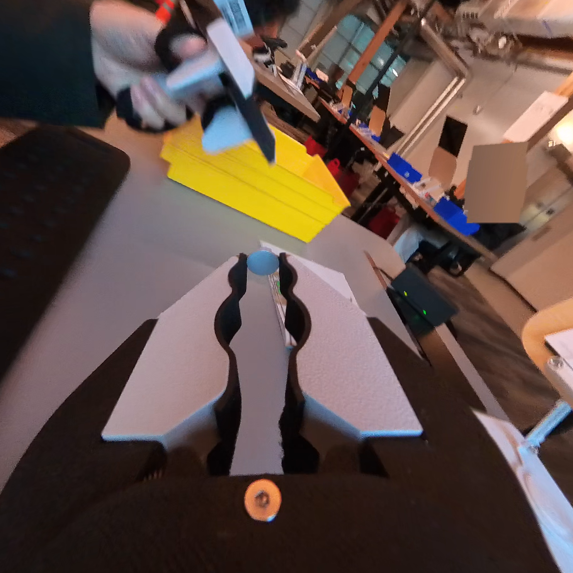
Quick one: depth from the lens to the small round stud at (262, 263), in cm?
14.2 cm
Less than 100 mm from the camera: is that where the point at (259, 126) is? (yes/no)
No
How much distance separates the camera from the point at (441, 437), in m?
0.066 m
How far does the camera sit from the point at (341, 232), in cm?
73.6 cm
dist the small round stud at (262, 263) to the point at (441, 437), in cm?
9.7 cm
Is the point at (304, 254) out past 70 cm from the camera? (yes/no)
No
